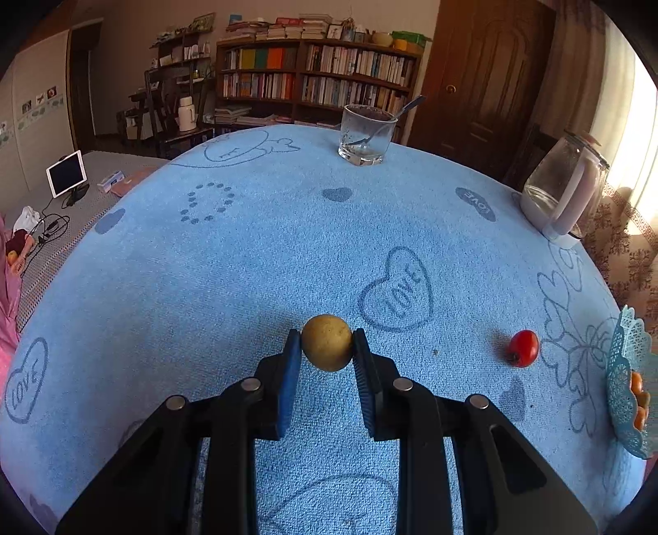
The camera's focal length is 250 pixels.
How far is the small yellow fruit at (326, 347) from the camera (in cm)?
11.8
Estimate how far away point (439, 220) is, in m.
0.257
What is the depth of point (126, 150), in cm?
207.5
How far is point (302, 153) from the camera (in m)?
0.322
